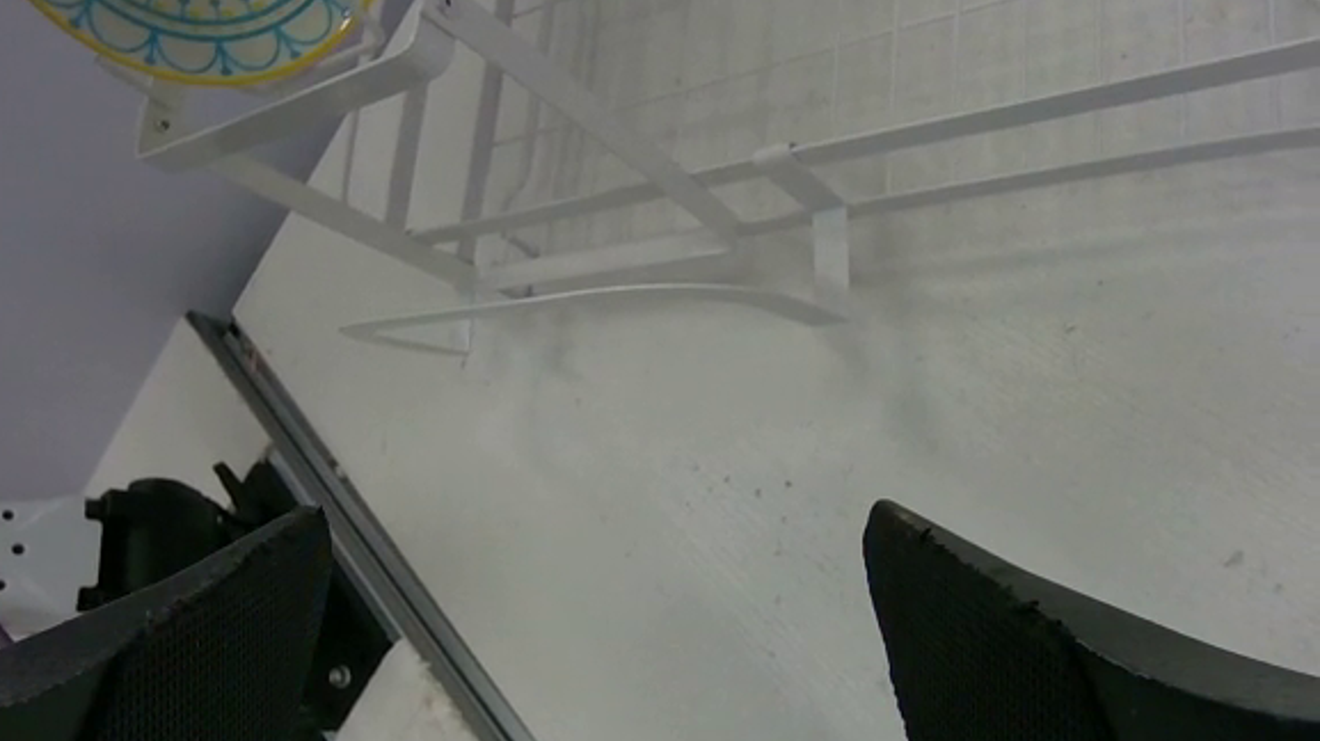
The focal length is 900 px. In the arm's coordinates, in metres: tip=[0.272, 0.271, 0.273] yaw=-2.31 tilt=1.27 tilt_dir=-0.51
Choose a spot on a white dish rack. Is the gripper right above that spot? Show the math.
White dish rack: pixel (742, 37)
Spot straight below the gripper: (996, 611)
Error right in the image ≈ -0.091 m
Error up in the image ≈ 0.306 m
Image right, in the arm's axes = (cos(yaw), sin(yaw)) = (cos(-2.31), sin(-2.31)) = (-0.674, -0.739)
Image up, in the arm's axes = (-sin(yaw), cos(yaw)) = (0.739, -0.674)
Move = error right × image right + error up × image up = -0.091 × (-0.674, -0.739) + 0.306 × (0.739, -0.674) = (0.287, -0.139) m
Target = tip + move = (0.272, 0.271) + (0.287, -0.139) = (0.559, 0.132) m
Length of the move = √(0.287² + (-0.139)²) = 0.319 m
Lined up (within 0.02 m)? 0.319 ≥ 0.02, so no
